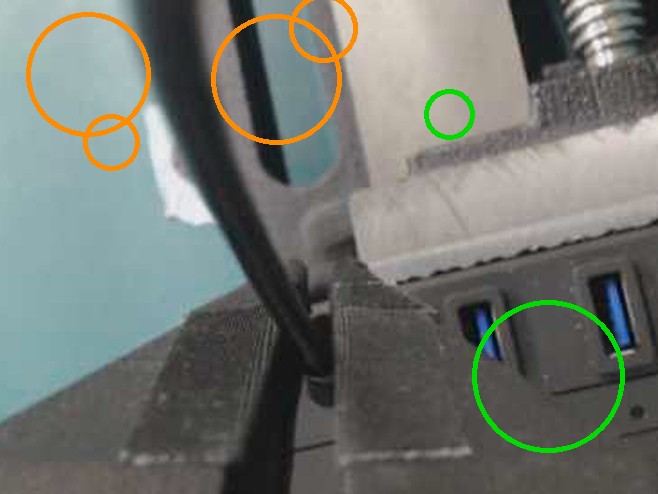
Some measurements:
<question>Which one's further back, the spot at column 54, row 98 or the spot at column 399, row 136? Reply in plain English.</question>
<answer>The spot at column 54, row 98 is the more distant one.</answer>
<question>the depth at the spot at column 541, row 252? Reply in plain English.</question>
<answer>It's about 7.4in away.</answer>
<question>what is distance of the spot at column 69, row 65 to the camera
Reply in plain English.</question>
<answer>Around 10.6in.</answer>
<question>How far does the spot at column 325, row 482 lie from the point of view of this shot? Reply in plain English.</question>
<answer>About 7.6in.</answer>
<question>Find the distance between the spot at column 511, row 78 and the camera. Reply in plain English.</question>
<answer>The depth is 8.6in.</answer>
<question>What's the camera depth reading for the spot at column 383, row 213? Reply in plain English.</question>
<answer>7.7in, roughly.</answer>
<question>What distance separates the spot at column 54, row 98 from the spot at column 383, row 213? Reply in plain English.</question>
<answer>roughly 4.2in</answer>
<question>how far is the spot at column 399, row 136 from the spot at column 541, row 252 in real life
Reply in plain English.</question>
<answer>That's roughly 1.8in.</answer>
